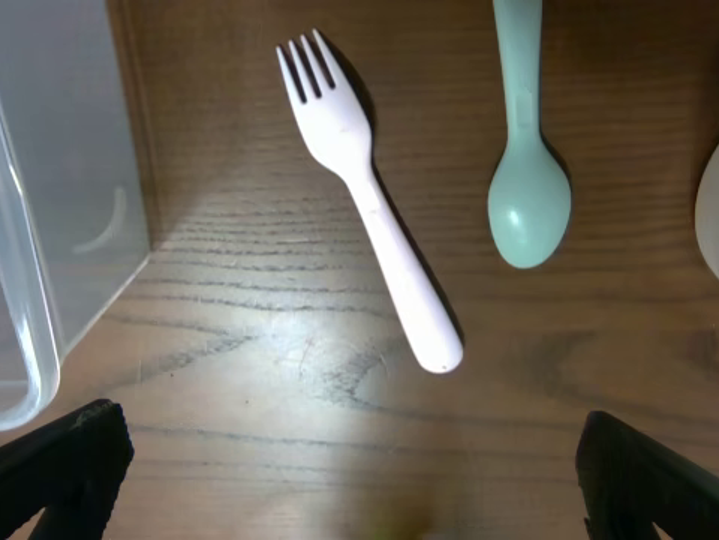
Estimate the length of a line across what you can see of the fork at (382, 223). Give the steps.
True span ≈ 15.7 cm
Endpoints: (291, 40), (454, 368)
Span in pixels = √((454 − 291)² + (368 − 40)²) = 366 px
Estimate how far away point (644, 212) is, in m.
0.205
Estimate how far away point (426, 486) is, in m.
0.264
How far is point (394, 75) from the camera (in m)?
0.189
